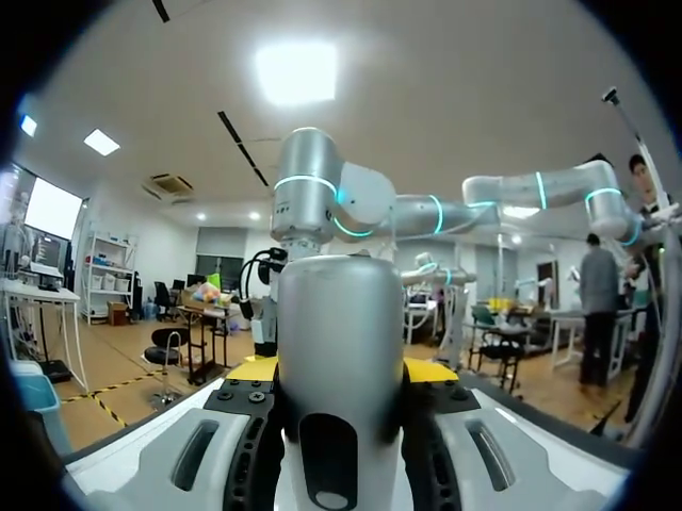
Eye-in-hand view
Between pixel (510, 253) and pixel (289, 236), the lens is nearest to pixel (289, 236).
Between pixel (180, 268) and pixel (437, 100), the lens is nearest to pixel (437, 100).
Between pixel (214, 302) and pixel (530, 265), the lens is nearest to pixel (214, 302).
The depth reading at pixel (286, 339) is 0.08 m.
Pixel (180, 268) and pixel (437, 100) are 5.98 m apart.
